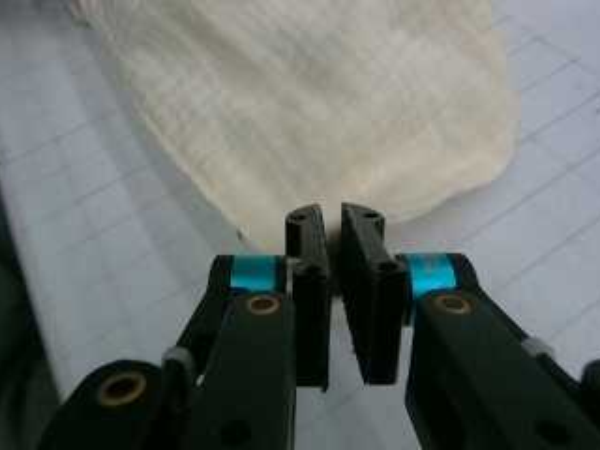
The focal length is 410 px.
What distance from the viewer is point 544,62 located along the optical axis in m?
0.184

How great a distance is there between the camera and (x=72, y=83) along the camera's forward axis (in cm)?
19.8

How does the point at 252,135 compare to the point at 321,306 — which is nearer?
the point at 321,306

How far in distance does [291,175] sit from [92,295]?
81mm

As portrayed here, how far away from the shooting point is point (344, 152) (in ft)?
0.491

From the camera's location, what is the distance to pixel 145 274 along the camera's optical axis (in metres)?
0.143

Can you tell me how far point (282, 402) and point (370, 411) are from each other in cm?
8.0

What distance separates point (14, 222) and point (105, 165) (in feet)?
0.136

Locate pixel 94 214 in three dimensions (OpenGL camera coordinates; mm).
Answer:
(-81, 4, -158)

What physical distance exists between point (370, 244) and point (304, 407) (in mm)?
62

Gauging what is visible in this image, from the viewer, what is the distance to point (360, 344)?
84mm

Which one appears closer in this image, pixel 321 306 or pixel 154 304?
pixel 321 306

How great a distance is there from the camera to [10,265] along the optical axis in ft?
0.826

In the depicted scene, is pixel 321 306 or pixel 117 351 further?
pixel 117 351

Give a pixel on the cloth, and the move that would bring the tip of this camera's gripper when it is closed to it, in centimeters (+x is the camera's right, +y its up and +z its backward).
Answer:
(314,92), offset (0.0, 5.9, -4.8)

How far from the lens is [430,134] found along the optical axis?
160 millimetres

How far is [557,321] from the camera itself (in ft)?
0.418

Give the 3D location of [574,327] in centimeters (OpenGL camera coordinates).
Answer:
(8.4, -3.1, -12.6)
